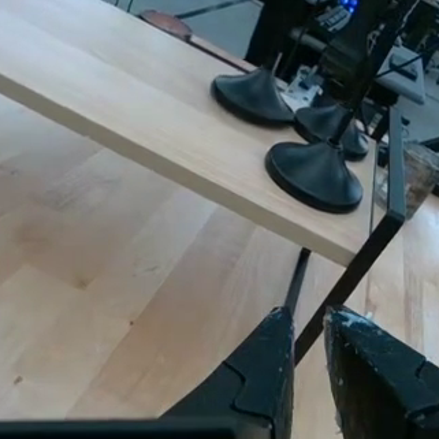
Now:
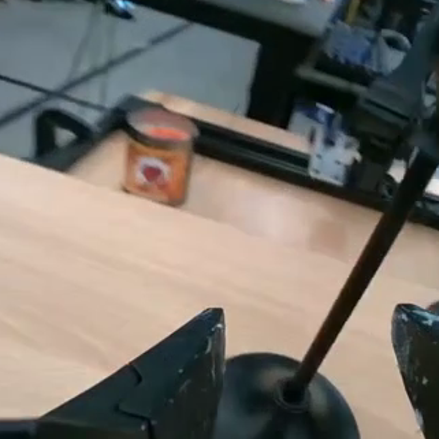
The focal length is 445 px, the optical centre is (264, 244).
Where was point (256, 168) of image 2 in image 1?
hidden
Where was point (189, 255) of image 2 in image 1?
[163, 45]
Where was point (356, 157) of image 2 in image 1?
[318, 92]
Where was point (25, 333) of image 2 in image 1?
[60, 32]
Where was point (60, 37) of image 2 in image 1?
out of view
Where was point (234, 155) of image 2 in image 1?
hidden
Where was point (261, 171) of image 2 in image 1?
hidden
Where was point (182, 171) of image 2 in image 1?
hidden
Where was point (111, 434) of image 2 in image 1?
on the gripper
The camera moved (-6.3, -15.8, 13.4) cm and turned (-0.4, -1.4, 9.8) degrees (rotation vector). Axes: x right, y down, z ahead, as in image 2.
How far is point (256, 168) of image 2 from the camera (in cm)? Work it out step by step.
In image 1: hidden, so can't triangulate
Depth by eye ≈ 63.0 cm
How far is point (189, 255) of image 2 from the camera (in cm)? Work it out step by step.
In image 1: (163, 45)
Lens distortion: small
Without the rotation = (163, 45) rotated by (0.4, 1.4, -9.8) degrees = (142, 62)
Parallax in y = 62 - 255 = -193 px
Pixels from centre = 62 - 244 = -182 px
Depth = (focal length × move down - pixels from centre × move ahead) / parallax = (445 × (-15.8) - (-182) × 13.4) / (-193) = (-7031 - (-2438.8)) / (-193) = -4592.2 / (-193) = 23.8 cm
